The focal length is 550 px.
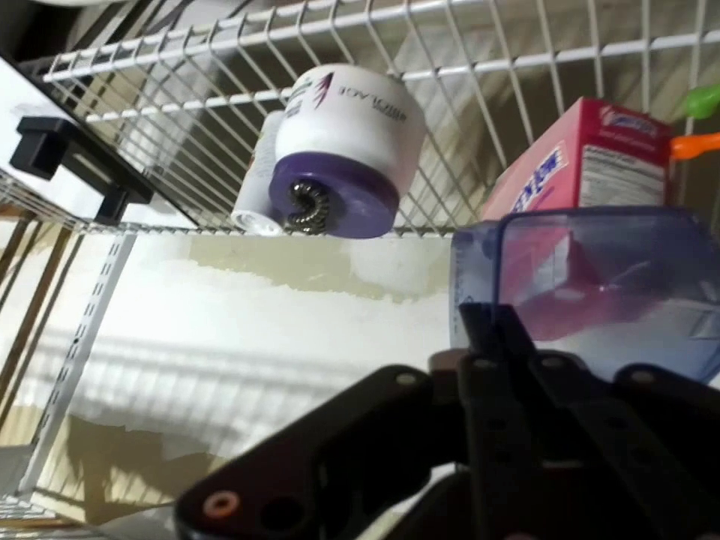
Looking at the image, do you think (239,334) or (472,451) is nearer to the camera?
(472,451)

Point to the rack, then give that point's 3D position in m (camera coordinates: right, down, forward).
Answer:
(567,55), at (0.123, -0.127, 0.322)

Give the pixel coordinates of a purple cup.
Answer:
(627, 293)

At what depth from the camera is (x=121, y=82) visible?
0.466 metres

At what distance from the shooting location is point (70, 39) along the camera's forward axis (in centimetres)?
111.8

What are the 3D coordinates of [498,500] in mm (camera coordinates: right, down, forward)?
(19, 32, 76)

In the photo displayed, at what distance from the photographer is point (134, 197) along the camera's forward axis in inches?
24.24

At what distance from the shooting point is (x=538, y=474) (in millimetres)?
84

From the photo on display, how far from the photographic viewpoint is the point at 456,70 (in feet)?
1.157

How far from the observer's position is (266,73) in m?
0.409

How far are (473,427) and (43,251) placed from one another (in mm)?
974

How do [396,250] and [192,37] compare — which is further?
[396,250]

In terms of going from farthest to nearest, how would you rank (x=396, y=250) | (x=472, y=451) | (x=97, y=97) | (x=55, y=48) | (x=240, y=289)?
(x=55, y=48) → (x=240, y=289) → (x=396, y=250) → (x=97, y=97) → (x=472, y=451)

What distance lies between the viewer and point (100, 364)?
771 mm

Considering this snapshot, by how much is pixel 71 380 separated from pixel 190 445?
23.0 centimetres

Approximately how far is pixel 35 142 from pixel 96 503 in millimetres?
437

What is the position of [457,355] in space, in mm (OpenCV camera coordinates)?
(26, 22, 142)

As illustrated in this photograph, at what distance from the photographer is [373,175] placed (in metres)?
0.354

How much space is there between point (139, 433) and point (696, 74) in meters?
0.688
